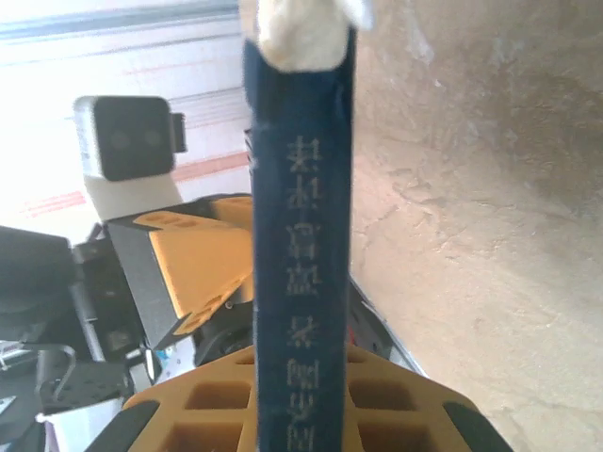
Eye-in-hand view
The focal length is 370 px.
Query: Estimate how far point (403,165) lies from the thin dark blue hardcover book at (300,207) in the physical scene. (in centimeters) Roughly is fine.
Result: 19 centimeters
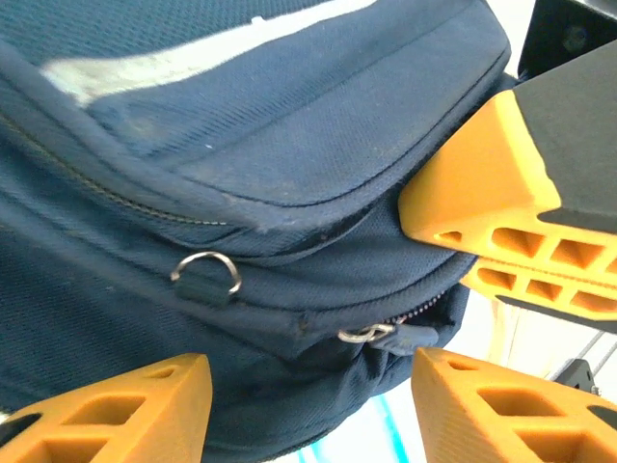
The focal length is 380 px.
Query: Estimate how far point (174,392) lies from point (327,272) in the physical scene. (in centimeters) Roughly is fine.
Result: 4 centimeters
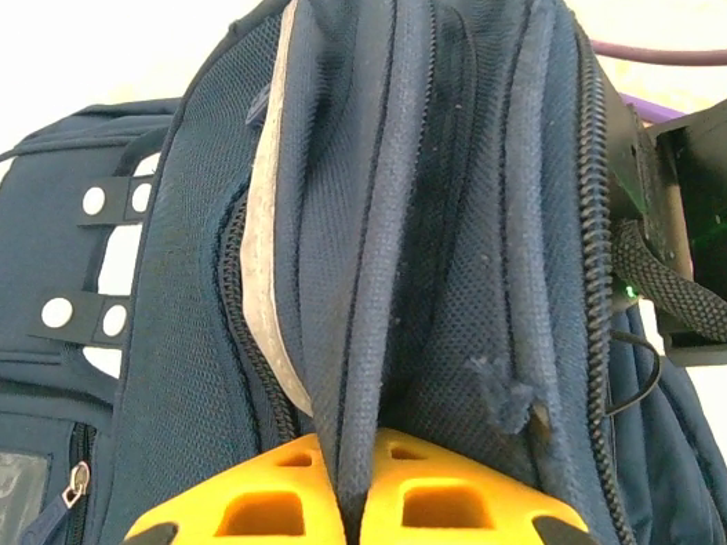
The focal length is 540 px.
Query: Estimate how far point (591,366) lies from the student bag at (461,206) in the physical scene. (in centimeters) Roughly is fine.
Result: 3 centimeters
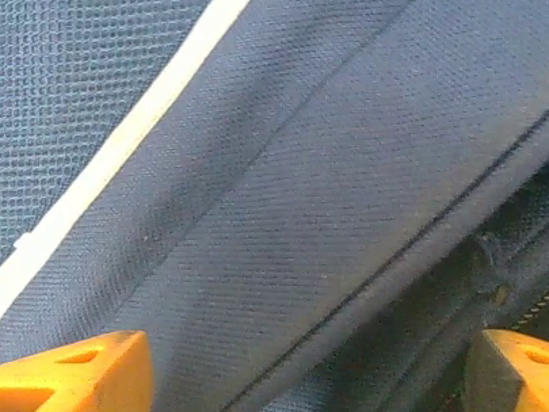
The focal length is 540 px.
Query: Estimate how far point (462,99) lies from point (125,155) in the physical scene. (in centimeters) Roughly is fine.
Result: 6 centimeters
